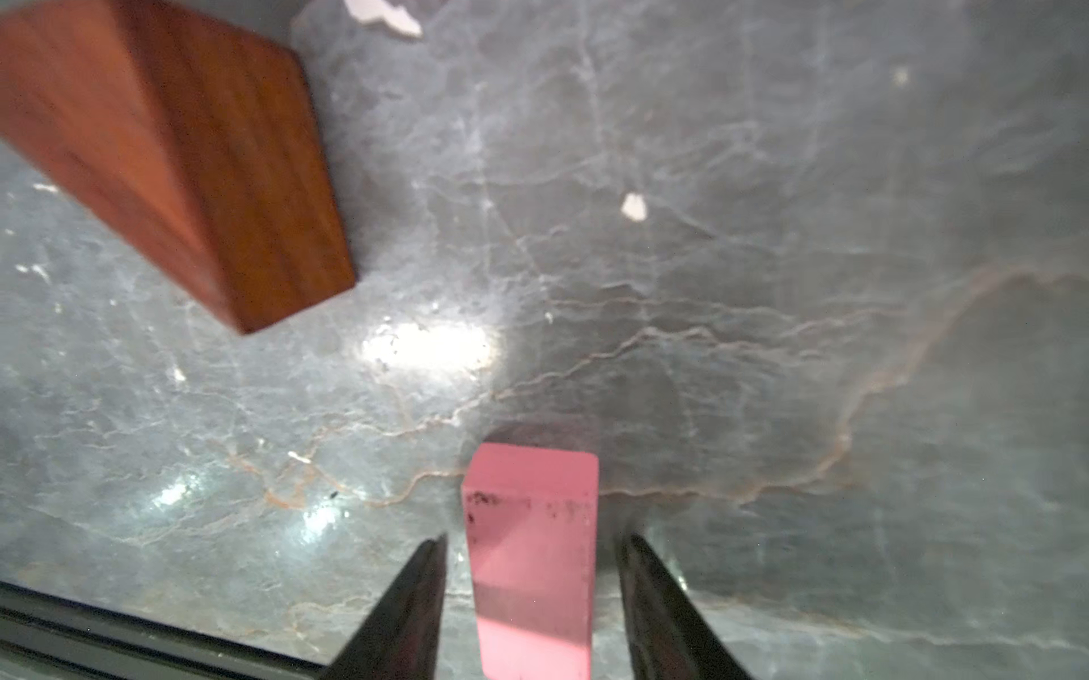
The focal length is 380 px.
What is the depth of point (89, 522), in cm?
14.1
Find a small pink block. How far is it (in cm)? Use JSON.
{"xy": [527, 489], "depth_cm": 7.8}
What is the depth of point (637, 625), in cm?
8.2
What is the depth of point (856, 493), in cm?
7.9
